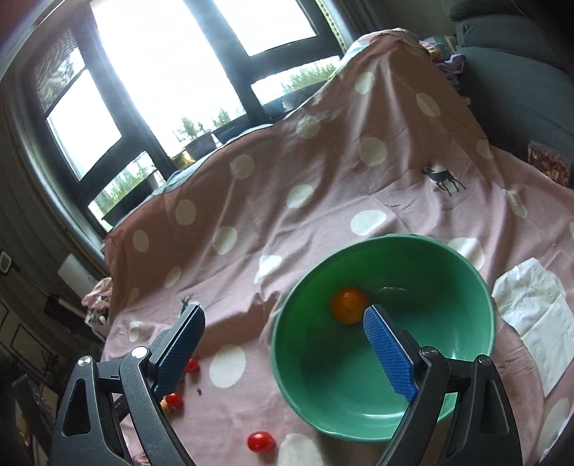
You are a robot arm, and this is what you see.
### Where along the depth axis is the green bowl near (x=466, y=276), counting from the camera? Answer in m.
~0.154 meters

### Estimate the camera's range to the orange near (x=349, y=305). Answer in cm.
~23.3 centimeters

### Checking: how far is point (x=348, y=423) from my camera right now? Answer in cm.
~14.7 centimeters

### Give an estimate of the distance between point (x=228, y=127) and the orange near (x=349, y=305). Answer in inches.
~47.4 inches

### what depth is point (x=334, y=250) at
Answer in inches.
~14.1 inches

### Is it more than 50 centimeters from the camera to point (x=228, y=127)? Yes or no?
yes

